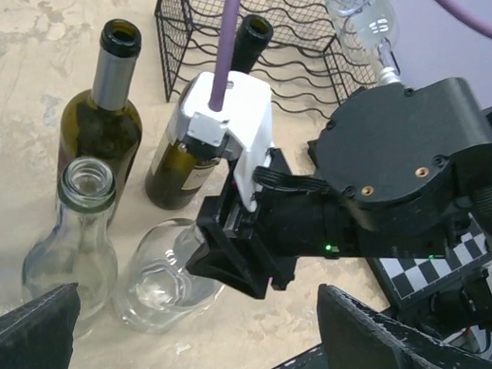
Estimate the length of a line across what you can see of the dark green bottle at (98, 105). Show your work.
Real span: about 6.0 cm
Edge pixels: (74, 97), (140, 120)
Span in the image = sqrt((140 - 74)^2 + (120 - 97)^2) = 70 px
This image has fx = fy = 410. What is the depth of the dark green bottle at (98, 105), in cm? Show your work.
Depth = focal length * real span / span in the image = 410 * 6.0 / 70 = 35.1 cm
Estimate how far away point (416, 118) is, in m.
0.169
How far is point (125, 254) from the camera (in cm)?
52.6
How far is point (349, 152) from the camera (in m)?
0.180
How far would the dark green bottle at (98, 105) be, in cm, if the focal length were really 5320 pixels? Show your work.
Depth = focal length * real span / span in the image = 5320 * 6.0 / 70 = 456.0 cm
